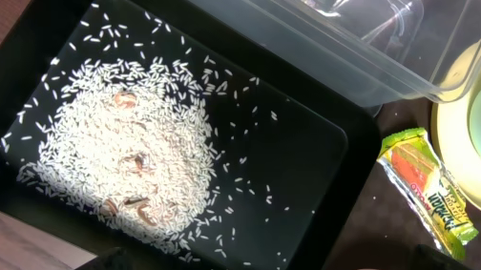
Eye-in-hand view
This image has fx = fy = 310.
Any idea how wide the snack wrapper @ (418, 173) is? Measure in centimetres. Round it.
5
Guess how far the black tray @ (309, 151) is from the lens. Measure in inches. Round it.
11
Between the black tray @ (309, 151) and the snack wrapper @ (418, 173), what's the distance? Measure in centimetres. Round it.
11
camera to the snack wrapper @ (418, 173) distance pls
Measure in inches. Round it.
12
